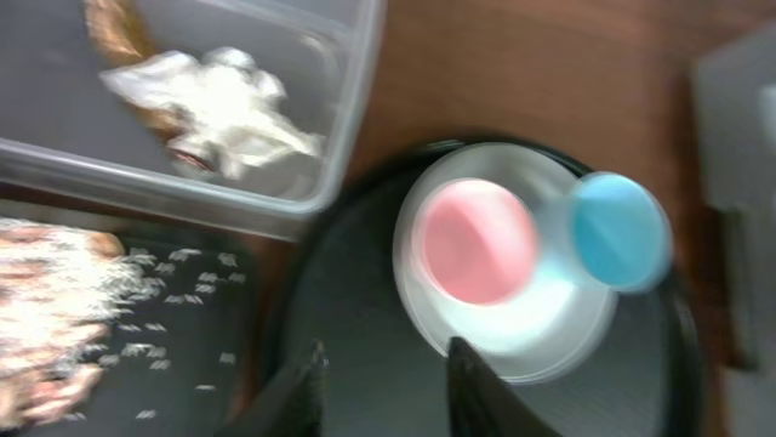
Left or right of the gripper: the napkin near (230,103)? Confirmed: left.
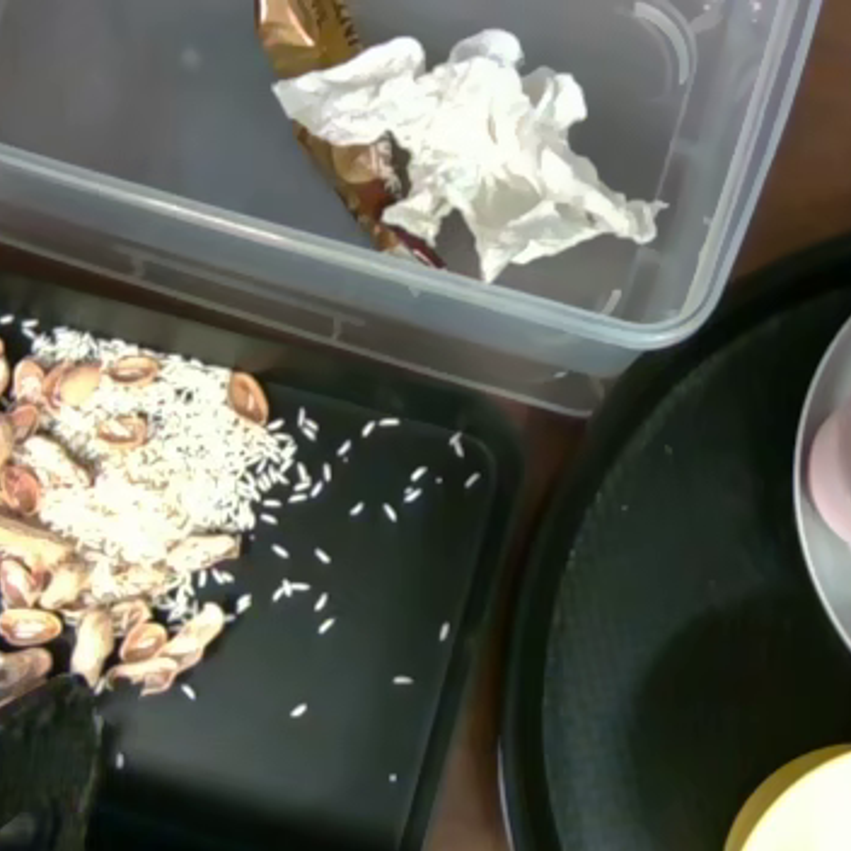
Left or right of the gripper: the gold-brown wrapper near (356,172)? Confirmed: left.
